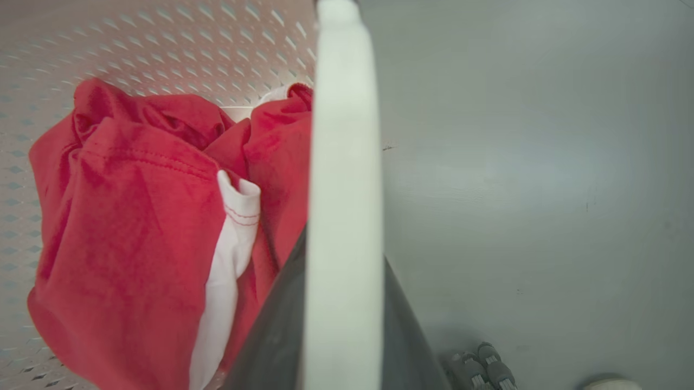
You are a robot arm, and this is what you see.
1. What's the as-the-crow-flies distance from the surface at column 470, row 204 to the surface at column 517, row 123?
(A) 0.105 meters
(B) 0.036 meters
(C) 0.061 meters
(A)
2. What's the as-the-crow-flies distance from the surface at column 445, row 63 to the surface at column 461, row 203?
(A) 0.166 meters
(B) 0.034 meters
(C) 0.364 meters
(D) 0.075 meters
(A)
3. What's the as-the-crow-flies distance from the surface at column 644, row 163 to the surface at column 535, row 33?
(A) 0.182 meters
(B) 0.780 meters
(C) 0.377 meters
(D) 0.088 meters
(A)
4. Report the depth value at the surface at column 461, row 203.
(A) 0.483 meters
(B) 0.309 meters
(B)
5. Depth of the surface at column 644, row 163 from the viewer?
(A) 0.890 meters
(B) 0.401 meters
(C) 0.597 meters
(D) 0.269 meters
(D)
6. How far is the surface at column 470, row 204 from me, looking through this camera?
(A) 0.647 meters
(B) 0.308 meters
(B)
